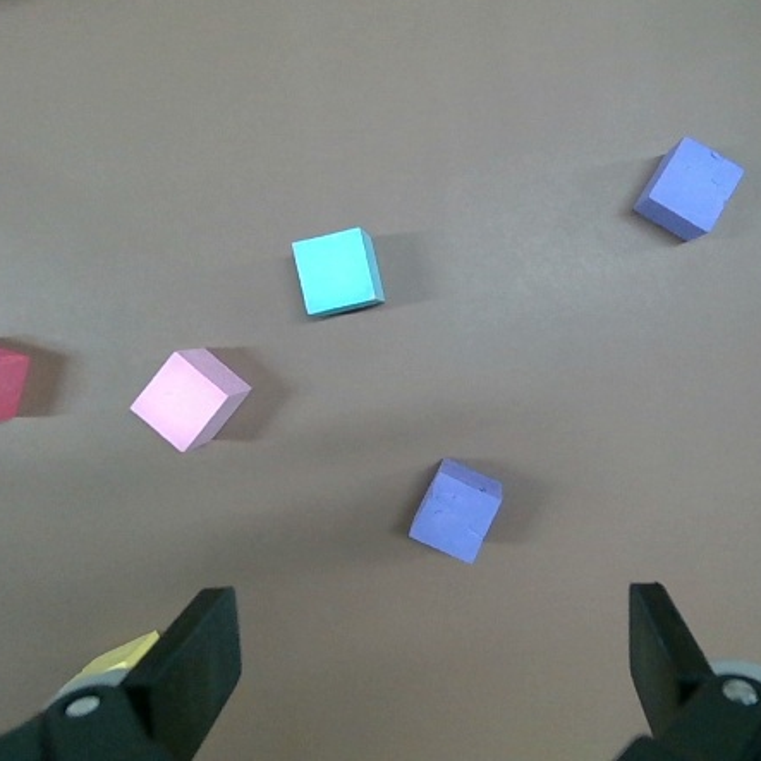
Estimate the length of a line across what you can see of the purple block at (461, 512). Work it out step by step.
Physical size ~ 6.1 cm
Endpoints: (425, 495), (490, 526)
Apparent size = sqrt((490 - 425)**2 + (526 - 495)**2) = 72 px
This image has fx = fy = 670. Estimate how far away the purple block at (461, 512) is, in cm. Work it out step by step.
Distance = focal length * physical size / apparent size = 670 * 6.1 / 72 = 56.8 cm
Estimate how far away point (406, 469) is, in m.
0.619
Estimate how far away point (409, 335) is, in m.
0.614
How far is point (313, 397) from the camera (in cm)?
61.7
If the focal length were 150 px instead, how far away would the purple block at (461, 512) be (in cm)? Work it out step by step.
Distance = focal length * physical size / apparent size = 150 * 6.1 / 72 = 12.7 cm
